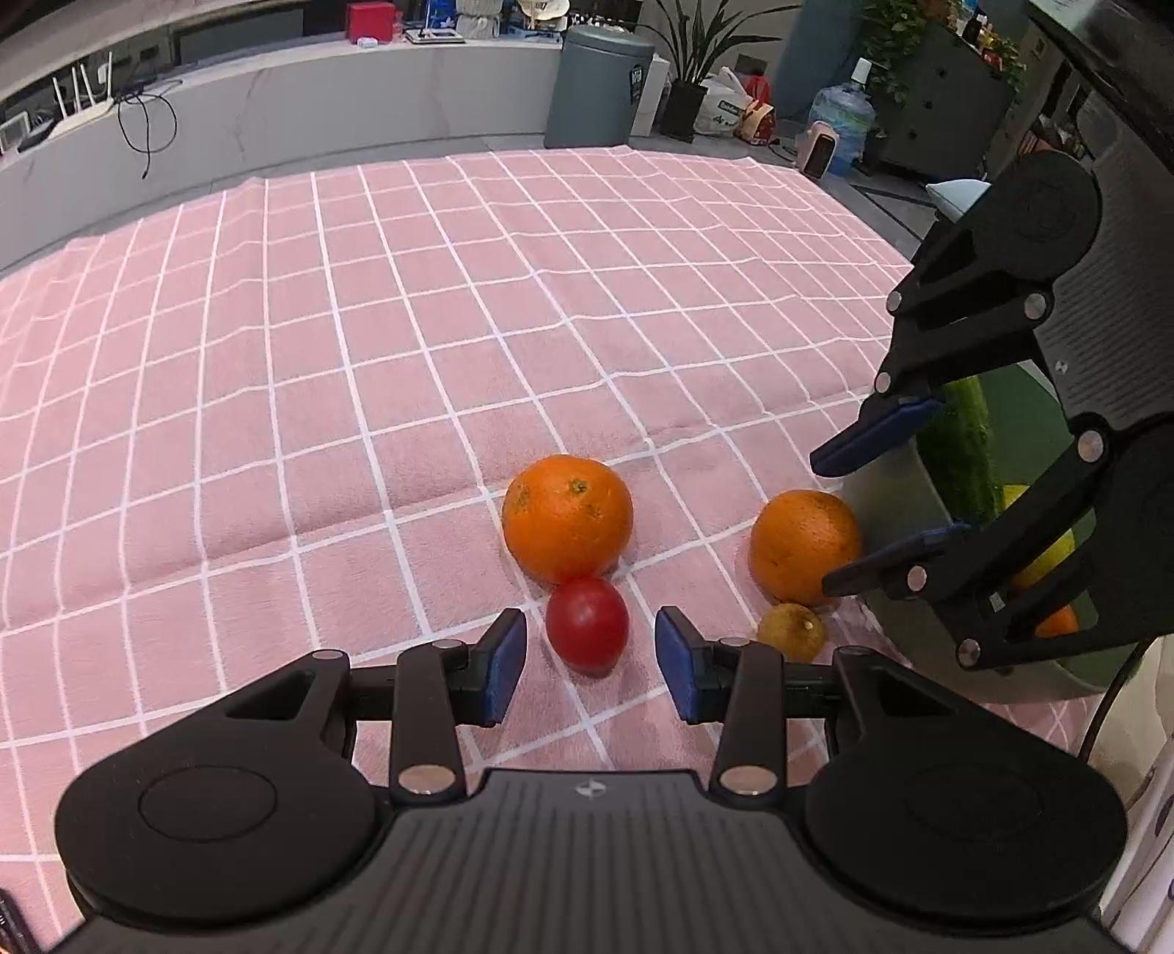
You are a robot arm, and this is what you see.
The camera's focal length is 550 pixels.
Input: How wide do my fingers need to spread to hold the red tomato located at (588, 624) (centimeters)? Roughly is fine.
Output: My estimate is 3 cm.
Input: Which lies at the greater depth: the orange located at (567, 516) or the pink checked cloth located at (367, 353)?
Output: The pink checked cloth is the farther one.
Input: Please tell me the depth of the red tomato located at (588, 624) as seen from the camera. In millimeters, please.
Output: Its depth is about 170 mm.
